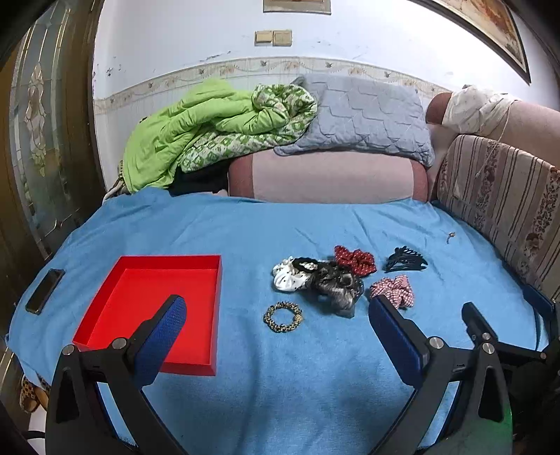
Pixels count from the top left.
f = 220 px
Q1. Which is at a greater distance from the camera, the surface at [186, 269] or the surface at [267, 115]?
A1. the surface at [267, 115]

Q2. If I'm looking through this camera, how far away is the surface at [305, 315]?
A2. 12.7 in

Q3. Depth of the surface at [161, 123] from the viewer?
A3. 27.5 in

